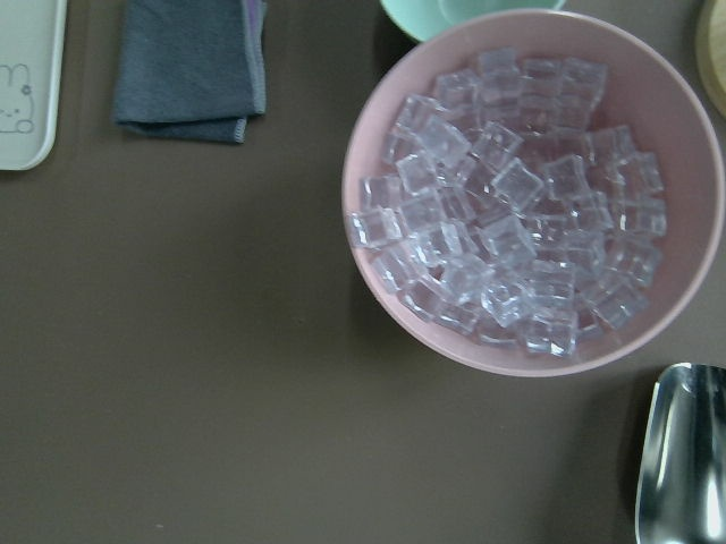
> For this image, determine the depth of the spot at <31, 54>. Measure in centimeters.
About 47.6 centimeters
> From the camera's viewpoint, is the spot at <251, 194> closer in than the spot at <381, 130>? Write 1 for yes and 0 for no.
0
> I want to know how far the spot at <381, 130> is from the spot at <614, 189>. Measure in centimeters.
About 14.9 centimeters
> what is distance of the spot at <627, 478> to the camera
Measure in centimeters.
About 35.4 centimeters
> Give me the depth of the spot at <614, 189>. Measure in centimeters.
About 32.7 centimeters
> From the camera's point of view, which is nearer: the spot at <678, 333> or the spot at <276, 397>?
The spot at <678, 333>
